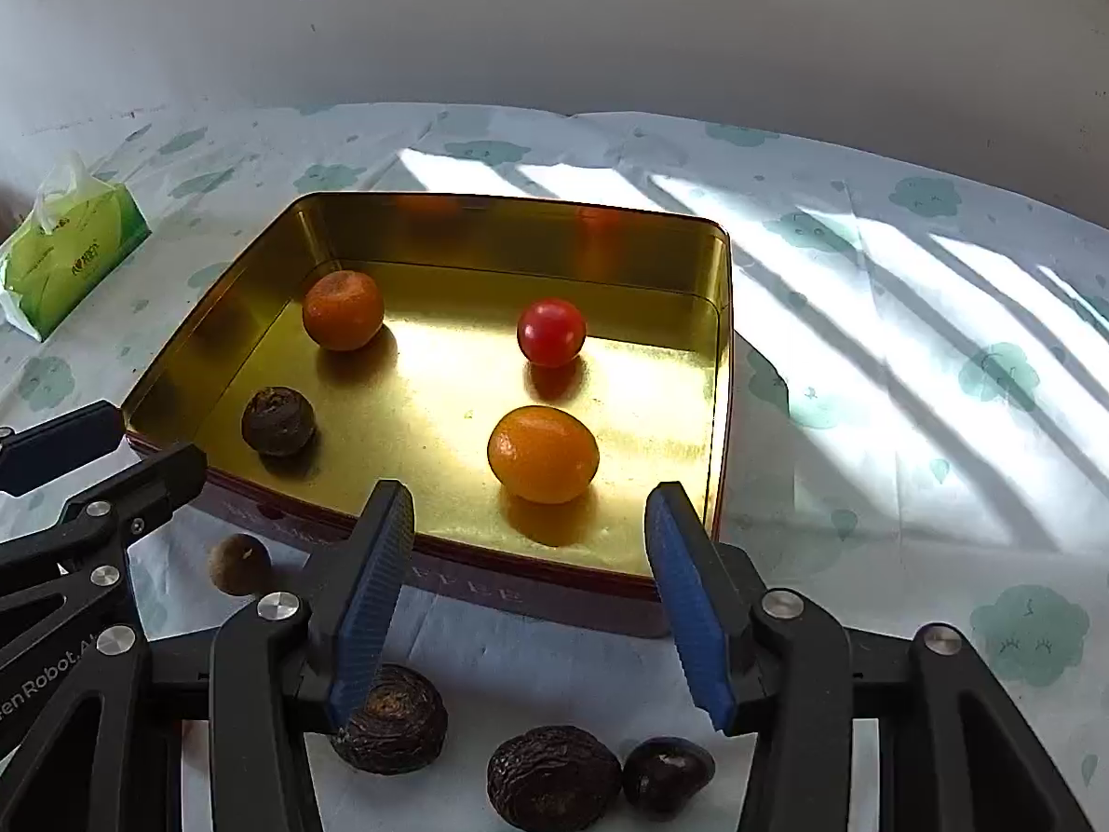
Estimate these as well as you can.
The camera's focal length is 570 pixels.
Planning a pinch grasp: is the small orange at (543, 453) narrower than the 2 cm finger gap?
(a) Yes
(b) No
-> b
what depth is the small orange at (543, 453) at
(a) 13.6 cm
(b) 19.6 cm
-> b
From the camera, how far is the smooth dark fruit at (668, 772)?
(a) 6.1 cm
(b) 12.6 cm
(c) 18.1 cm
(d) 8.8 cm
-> b
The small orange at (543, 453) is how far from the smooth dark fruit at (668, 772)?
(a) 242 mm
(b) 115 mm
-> b
